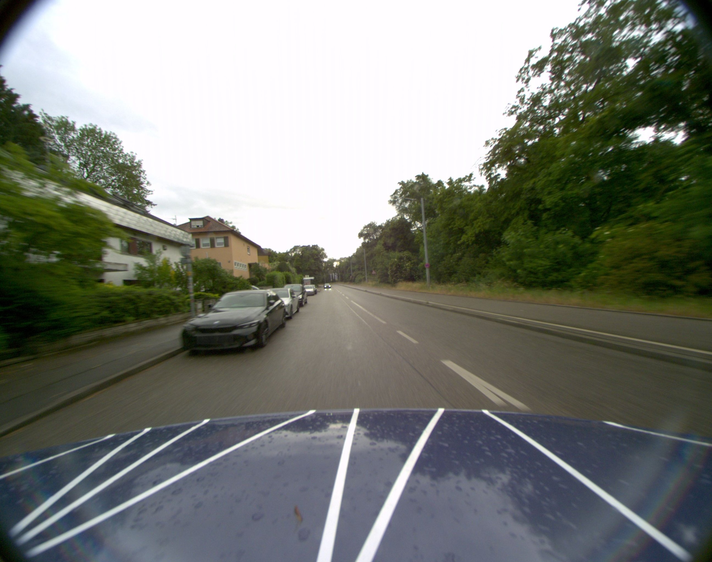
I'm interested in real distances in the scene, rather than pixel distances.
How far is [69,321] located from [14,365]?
1166mm

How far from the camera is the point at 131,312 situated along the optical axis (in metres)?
8.42

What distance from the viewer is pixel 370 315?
1182 centimetres

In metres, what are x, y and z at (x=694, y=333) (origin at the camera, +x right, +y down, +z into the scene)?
(7.25, 1.06, 5.38)

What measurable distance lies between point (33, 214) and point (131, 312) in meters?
3.70

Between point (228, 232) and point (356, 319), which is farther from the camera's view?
point (228, 232)

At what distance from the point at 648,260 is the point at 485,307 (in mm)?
5248

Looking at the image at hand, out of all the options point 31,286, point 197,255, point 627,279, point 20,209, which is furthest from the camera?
point 197,255

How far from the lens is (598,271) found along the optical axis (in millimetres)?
10495

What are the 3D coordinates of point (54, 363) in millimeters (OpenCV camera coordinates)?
(-6948, 1818, 5736)

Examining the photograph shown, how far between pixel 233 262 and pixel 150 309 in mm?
23991

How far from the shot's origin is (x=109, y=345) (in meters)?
7.37

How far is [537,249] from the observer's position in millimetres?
13479

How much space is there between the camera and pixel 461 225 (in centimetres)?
2068

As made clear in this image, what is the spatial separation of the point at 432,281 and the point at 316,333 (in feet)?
67.9

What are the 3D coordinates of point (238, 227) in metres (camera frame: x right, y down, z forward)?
(-25.18, -11.86, 52.76)

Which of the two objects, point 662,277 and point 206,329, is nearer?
point 206,329

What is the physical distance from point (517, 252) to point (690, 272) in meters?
6.81

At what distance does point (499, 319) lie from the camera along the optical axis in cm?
870

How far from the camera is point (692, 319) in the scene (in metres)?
6.17

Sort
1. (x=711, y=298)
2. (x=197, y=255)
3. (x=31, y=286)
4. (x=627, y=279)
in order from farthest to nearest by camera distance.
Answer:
(x=197, y=255)
(x=627, y=279)
(x=711, y=298)
(x=31, y=286)

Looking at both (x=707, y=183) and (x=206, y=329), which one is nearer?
(x=206, y=329)

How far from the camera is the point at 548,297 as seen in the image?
10.3 m
